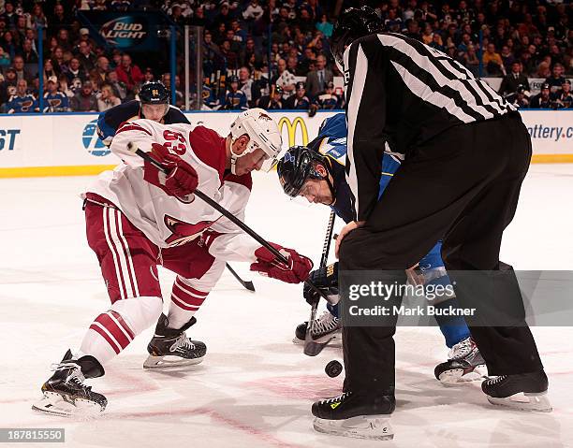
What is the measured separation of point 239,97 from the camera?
11867 mm

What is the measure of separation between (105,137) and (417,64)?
9.80 ft

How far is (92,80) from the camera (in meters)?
10.9

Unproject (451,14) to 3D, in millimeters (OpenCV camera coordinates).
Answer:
(2601, -3301, 15609)

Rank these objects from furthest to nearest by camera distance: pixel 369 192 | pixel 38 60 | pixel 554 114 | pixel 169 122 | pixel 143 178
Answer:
pixel 554 114 → pixel 38 60 → pixel 169 122 → pixel 143 178 → pixel 369 192

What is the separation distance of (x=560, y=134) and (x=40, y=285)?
9.28m

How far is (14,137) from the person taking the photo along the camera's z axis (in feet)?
33.8

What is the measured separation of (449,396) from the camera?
131 inches

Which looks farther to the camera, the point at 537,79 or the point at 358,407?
the point at 537,79

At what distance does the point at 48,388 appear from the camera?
2980mm

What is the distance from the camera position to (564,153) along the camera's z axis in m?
12.9

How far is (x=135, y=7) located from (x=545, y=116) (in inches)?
221

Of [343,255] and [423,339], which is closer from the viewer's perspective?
[343,255]

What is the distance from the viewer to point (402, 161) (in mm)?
2943

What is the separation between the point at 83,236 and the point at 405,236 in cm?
440

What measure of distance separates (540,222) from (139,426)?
5169mm

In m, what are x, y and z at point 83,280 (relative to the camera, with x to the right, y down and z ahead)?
(-1.10, 0.31, 5.39)

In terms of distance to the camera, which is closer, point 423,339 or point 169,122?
point 423,339

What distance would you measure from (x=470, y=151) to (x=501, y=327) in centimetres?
61

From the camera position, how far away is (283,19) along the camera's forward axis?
1390cm

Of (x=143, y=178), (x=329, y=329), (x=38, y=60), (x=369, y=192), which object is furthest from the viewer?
(x=38, y=60)

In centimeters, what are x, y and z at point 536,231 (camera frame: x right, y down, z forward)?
(177, 5, 703)

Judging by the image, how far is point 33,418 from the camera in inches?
118
